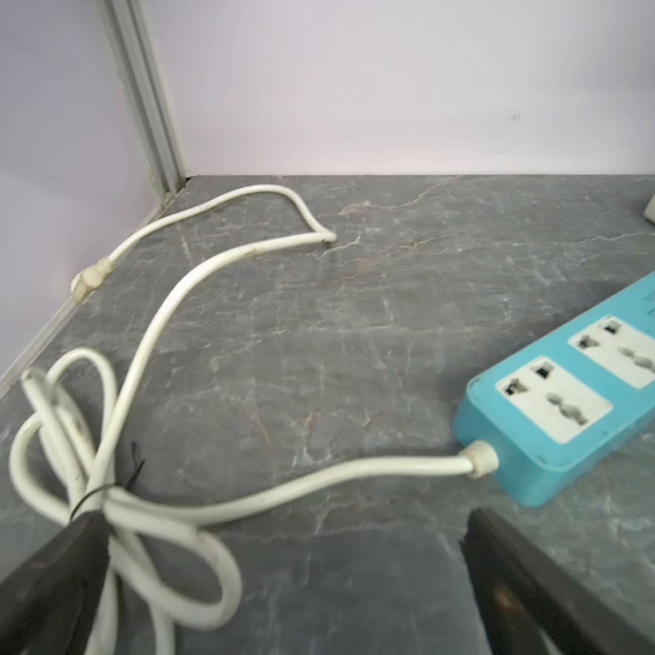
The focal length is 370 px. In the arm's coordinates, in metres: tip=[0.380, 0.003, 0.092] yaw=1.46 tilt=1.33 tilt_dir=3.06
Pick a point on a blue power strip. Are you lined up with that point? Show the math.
Blue power strip: pixel (611, 374)
Where the gripper would land if it went straight down: (298, 618)
Error right in the picture ≈ 0.152 m
Error up in the picture ≈ 0.076 m
Picture right, in the arm's axes = (cos(yaw), sin(yaw)) = (cos(1.46), sin(1.46)) = (0.111, 0.994)
Picture up, in the arm's axes = (-sin(yaw), cos(yaw)) = (-0.994, 0.111)
Move = error right · picture right + error up · picture up = 0.152 · (0.111, 0.994) + 0.076 · (-0.994, 0.111) = (-0.059, 0.160) m
Goal = tip + move = (0.380, 0.003) + (-0.059, 0.160) = (0.321, 0.163) m
Distance to move = √((-0.059)² + 0.160²) = 0.171 m
Lined up (within 0.02 m)? 0.171 ≥ 0.02, so no
